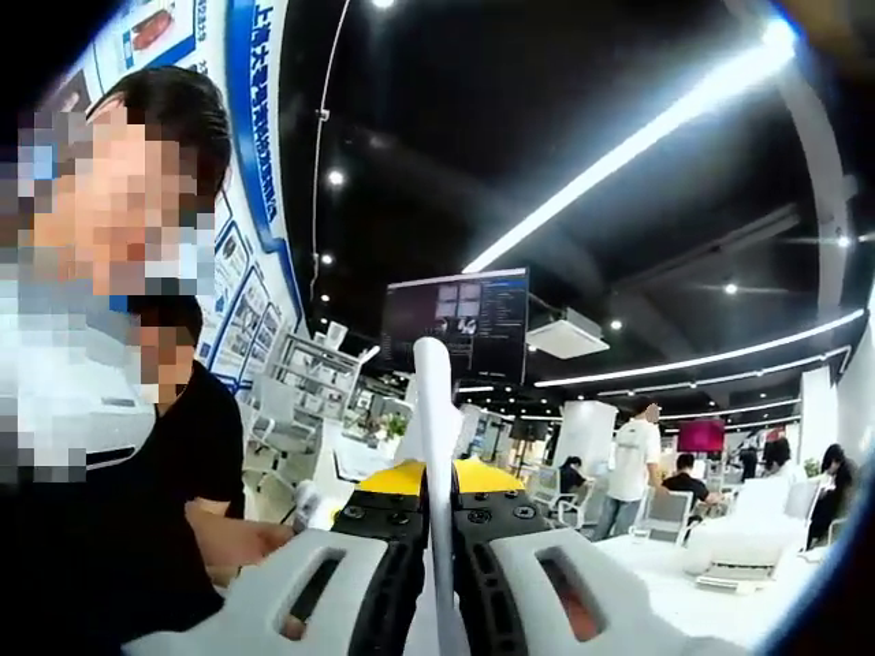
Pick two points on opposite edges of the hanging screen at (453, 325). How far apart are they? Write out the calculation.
Actual size ≈ 33.3 cm
Endpoints: (452, 375), (456, 275)
Size in the image = √((456 − 452)² + (375 − 275)²) = 100 px
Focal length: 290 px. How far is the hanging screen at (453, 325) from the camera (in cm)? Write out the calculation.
Depth = focal length × actual size ÷ size in the image = 290 × 33.3 ÷ 100 = 96.6 cm
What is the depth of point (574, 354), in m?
3.504
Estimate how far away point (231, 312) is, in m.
2.012
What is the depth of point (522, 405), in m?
5.257
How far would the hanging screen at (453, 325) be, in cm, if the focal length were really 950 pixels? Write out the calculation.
Depth = focal length × actual size ÷ size in the image = 950 × 33.3 ÷ 100 = 316.3 cm
